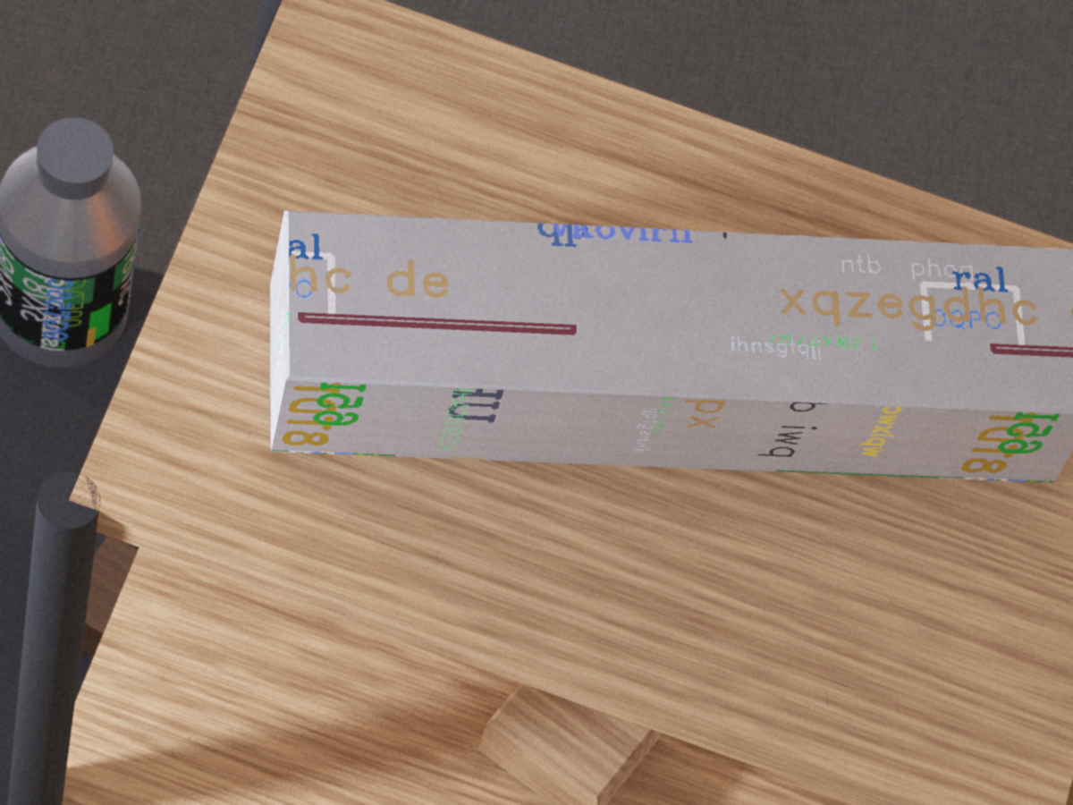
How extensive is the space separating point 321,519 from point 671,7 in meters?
1.816

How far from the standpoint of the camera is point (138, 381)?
0.995 meters

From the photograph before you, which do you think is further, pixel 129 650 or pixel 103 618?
pixel 103 618

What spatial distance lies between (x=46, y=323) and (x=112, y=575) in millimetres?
112

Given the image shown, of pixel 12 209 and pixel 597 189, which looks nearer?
pixel 597 189

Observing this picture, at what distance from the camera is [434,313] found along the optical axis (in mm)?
971

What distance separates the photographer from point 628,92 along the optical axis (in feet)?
3.469

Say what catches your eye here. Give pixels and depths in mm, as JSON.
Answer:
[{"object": "block", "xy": [564, 747], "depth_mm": 1153}]

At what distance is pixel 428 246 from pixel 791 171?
0.122 metres

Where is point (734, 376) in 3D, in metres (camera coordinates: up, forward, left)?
(0.006, 0.976, -0.049)

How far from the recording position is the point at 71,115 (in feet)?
8.707

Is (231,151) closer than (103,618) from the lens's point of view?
Yes

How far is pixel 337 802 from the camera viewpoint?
1.158m

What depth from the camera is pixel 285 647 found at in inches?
46.42

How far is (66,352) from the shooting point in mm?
1650

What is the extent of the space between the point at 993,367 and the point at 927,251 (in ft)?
0.116

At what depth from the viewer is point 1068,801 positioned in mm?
1403

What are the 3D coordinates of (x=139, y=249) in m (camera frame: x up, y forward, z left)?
(0.100, 2.614, 0.261)
